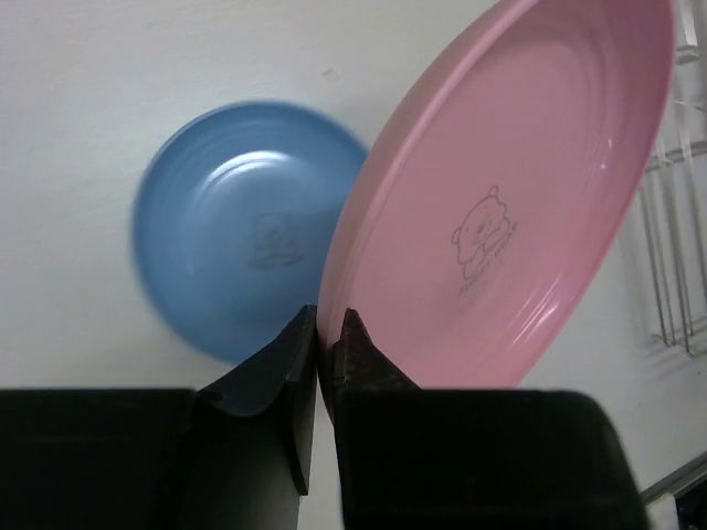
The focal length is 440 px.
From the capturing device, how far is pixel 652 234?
478 mm

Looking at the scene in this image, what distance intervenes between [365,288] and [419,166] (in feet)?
0.148

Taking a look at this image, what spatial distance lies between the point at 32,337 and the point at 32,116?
147 millimetres

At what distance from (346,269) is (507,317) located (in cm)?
15.3

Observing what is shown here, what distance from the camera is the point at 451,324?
211 millimetres

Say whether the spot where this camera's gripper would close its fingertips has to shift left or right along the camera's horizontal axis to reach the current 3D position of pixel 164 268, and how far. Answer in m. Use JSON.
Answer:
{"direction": "left", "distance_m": 0.126}

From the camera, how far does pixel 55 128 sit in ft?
0.936

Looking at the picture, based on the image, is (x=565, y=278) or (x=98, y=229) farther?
(x=98, y=229)

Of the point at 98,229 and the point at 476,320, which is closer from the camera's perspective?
the point at 476,320

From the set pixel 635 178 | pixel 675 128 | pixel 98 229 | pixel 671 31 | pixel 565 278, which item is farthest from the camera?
pixel 675 128

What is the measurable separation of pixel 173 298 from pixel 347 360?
0.255 m

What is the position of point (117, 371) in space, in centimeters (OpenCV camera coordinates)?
(-16.5, 7.4, 31.3)

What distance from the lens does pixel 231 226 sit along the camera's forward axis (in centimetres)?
32.8

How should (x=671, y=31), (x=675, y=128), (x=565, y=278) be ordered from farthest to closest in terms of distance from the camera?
(x=675, y=128) > (x=565, y=278) > (x=671, y=31)

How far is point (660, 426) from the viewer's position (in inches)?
20.24

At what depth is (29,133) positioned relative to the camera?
0.922 ft

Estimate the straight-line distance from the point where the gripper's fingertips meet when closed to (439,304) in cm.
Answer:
6.5

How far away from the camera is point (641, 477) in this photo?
0.512 m

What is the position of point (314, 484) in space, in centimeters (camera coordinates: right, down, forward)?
(-2.7, 18.6, 37.2)

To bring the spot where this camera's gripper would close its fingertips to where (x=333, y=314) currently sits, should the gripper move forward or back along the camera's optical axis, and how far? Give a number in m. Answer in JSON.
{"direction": "back", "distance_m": 0.036}

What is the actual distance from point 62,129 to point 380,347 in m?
0.263

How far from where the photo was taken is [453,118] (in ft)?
0.461

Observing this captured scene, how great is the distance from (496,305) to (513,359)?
0.115ft

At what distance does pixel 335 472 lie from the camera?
0.377 metres

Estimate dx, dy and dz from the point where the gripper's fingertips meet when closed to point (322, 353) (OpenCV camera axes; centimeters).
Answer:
(-0.1, 0.7, -3.0)

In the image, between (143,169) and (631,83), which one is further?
(143,169)

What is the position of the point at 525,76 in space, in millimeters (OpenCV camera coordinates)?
(63, -68, 151)
